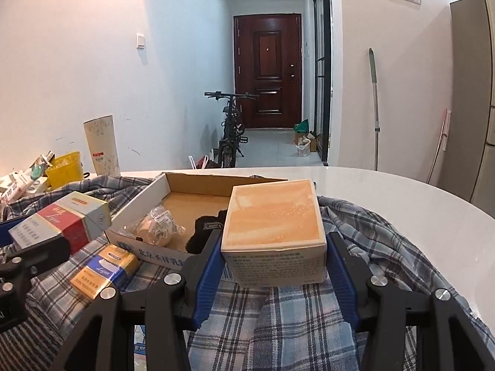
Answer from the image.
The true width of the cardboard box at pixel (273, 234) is 1.9 inches.
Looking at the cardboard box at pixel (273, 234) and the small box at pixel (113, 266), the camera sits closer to the cardboard box.
